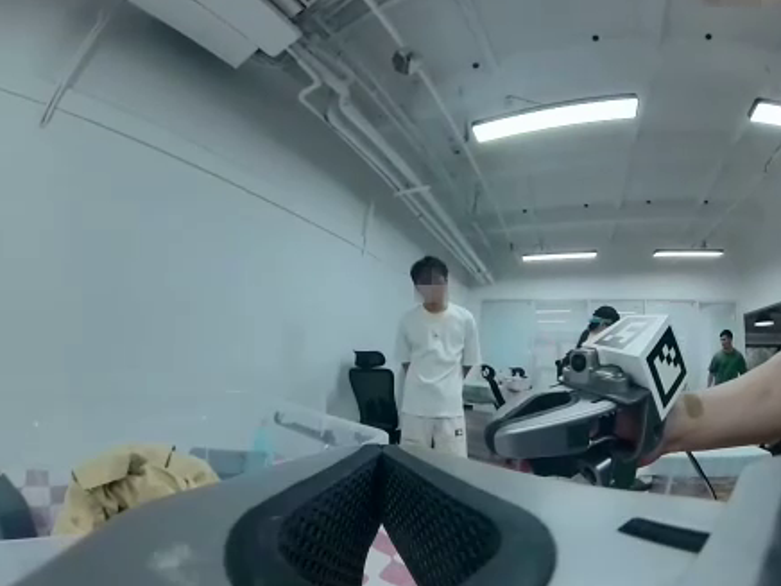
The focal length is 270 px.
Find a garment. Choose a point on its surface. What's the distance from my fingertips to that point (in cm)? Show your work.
Where the fingertips would meet: pixel (391, 439), depth ≈ 11.0 cm
Garment: pixel (434, 343), depth ≈ 146.8 cm
Forward = object depth − fingertip depth = 146.8 − 11.0 = 135.8 cm
Right of the fingertips ≈ 32.9 cm
Down from the fingertips ≈ 10.3 cm
Distance = √(forward² + right² + down²) = √(135.8² + 32.9² + 10.3²) = 140.1 cm
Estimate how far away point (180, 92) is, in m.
1.189
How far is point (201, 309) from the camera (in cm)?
145.6
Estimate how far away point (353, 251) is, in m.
2.598
